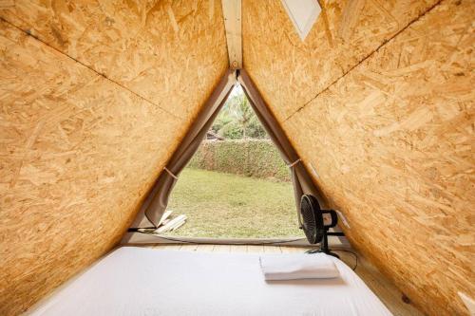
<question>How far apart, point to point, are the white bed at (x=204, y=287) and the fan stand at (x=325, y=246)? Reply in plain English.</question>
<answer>My estimate is 28.6 inches.</answer>
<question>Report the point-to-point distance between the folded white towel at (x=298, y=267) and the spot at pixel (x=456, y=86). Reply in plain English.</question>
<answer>That's roughly 32.7 inches.</answer>
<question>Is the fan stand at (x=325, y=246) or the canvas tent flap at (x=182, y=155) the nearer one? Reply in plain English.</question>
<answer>Pretty sure it's the fan stand.</answer>
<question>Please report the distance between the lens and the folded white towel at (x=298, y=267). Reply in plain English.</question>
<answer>Roughly 41.2 inches.</answer>
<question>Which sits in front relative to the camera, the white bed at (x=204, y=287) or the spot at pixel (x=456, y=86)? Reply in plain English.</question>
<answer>It looks like the spot at pixel (x=456, y=86) is nearer.</answer>
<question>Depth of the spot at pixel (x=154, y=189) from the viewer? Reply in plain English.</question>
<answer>Looks like 62.2 inches.</answer>
